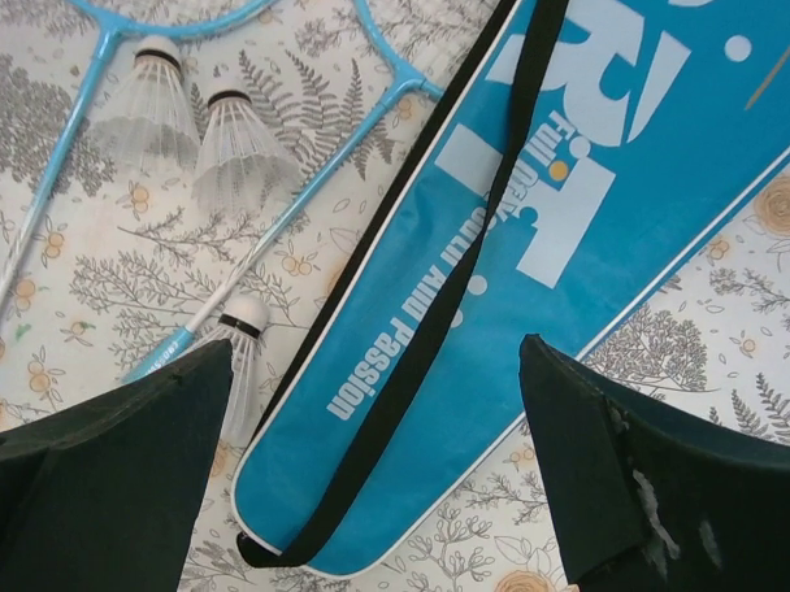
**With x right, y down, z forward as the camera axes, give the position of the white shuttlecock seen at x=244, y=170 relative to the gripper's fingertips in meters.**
(-0.084, -0.092, 0.175)

